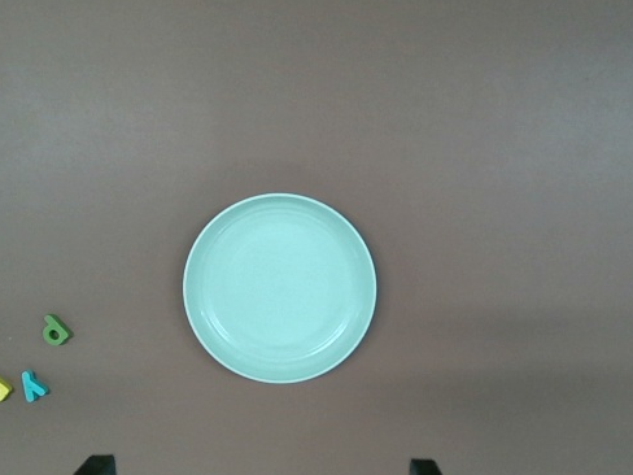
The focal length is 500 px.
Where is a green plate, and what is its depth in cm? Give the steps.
Position in the image: (280, 284)
Endpoints: (183, 288), (375, 288)
Apparent size = 375 − 183 = 192 px
Actual size ≈ 19.7 cm
Depth = focal length × actual size / apparent size = 500 × 19.7 / 192 = 51.3 cm
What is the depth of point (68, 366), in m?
0.55
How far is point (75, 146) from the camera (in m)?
0.51
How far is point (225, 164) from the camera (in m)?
0.52
